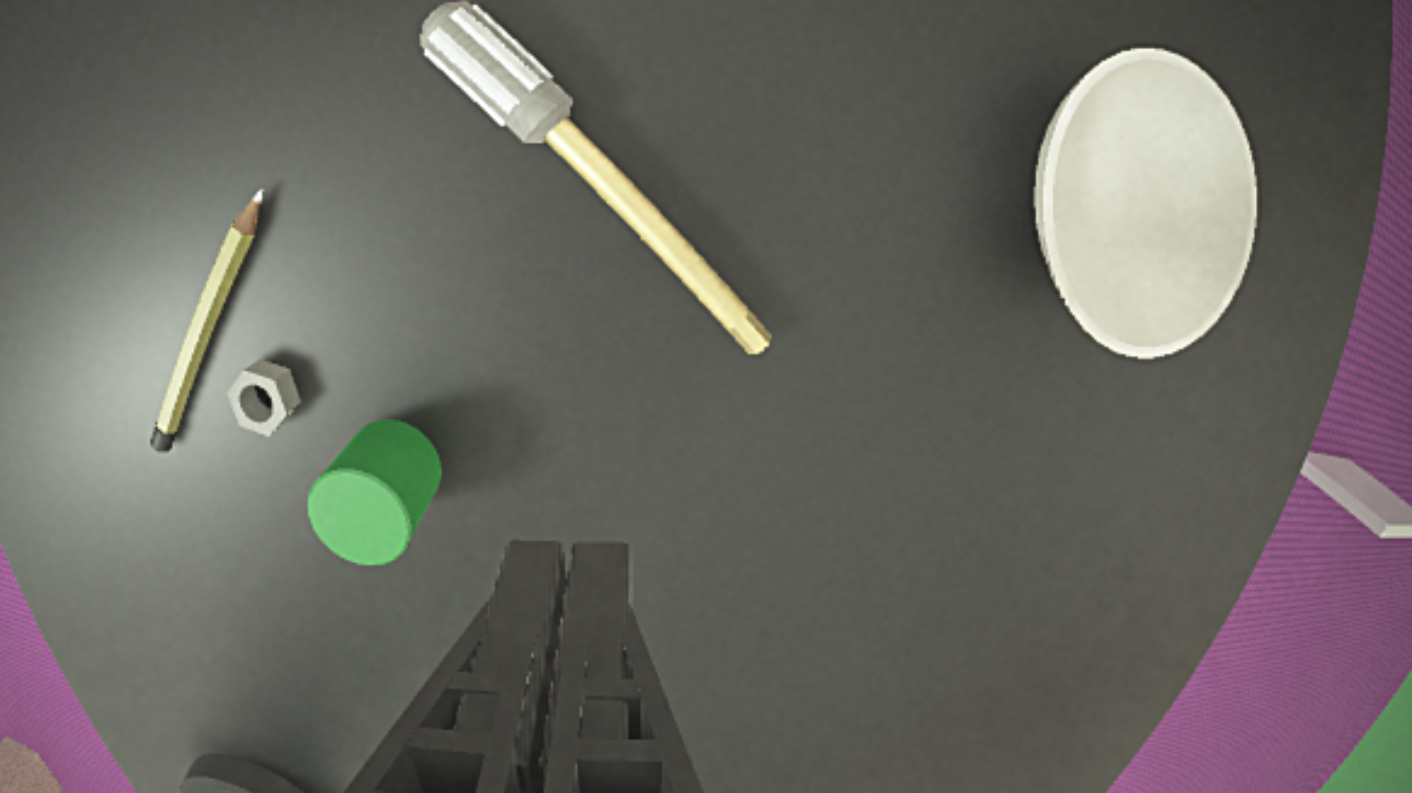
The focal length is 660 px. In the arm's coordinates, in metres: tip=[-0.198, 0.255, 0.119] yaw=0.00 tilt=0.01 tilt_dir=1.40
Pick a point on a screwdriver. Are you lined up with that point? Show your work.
Screwdriver: pixel (547, 117)
Spot straight below the gripper: (604, 373)
Gap right in the image ≈ -0.012 m
Gap up in the image ≈ 0.069 m
Image right, in the arm's axes = (cos(yaw), sin(yaw)) = (cos(0.00), sin(0.00)) = (1.000, 0.000)
Image up, in the arm's axes = (-sin(yaw), cos(yaw)) = (0.000, 1.000)
Move = gap right × image right + gap up × image up = -0.012 × (1.000, 0.000) + 0.069 × (0.000, 1.000) = (-0.012, 0.069) m
Goal = tip + move = (-0.198, 0.255) + (-0.012, 0.069) = (-0.210, 0.324) m
Distance to move = √((-0.012)² + 0.069²) = 0.070 m
Lined up (within 0.02 m)? 0.070 ≥ 0.02, so no
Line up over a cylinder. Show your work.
Cylinder: pixel (374, 493)
Spot straight below the gripper: (604, 373)
Gap right in the image ≈ -0.059 m
Gap up in the image ≈ -0.021 m
Image right, in the arm's axes = (cos(yaw), sin(yaw)) = (cos(0.00), sin(0.00)) = (1.000, 0.000)
Image up, in the arm's axes = (-sin(yaw), cos(yaw)) = (0.000, 1.000)
Move = gap right × image right + gap up × image up = -0.059 × (1.000, 0.000) + (-0.021) × (0.000, 1.000) = (-0.059, -0.021) m
Goal = tip + move = (-0.198, 0.255) + (-0.059, -0.021) = (-0.257, 0.234) m
Distance to move = √((-0.059)² + (-0.021)²) = 0.063 m
Lined up before moving (within 0.02 m)? 0.063 ≥ 0.02, so no
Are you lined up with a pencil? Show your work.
Pencil: pixel (205, 323)
Spot straight below the gripper: (604, 373)
Gap right in the image ≈ -0.121 m
Gap up in the image ≈ 0.021 m
Image right, in the arm's axes = (cos(yaw), sin(yaw)) = (cos(0.00), sin(0.00)) = (1.000, 0.000)
Image up, in the arm's axes = (-sin(yaw), cos(yaw)) = (0.000, 1.000)
Move = gap right × image right + gap up × image up = -0.121 × (1.000, 0.000) + 0.021 × (0.000, 1.000) = (-0.121, 0.021) m
Goal = tip + move = (-0.198, 0.255) + (-0.121, 0.021) = (-0.319, 0.276) m
Distance to move = √((-0.121)² + 0.021²) = 0.123 m
Lined up (within 0.02 m)? 0.123 ≥ 0.02, so no
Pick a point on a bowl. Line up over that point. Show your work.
Bowl: pixel (1146, 202)
Spot straight below the gripper: (604, 373)
Gap right in the image ≈ 0.164 m
Gap up in the image ≈ 0.066 m
Image right, in the arm's axes = (cos(yaw), sin(yaw)) = (cos(0.00), sin(0.00)) = (1.000, 0.000)
Image up, in the arm's axes = (-sin(yaw), cos(yaw)) = (0.000, 1.000)
Move = gap right × image right + gap up × image up = 0.164 × (1.000, 0.000) + 0.066 × (0.000, 1.000) = (0.164, 0.066) m
Goal = tip + move = (-0.198, 0.255) + (0.164, 0.066) = (-0.034, 0.321) m
Distance to move = √(0.164² + 0.066²) = 0.177 m
Lined up before moving (within 0.02 m)? 0.177 ≥ 0.02, so no
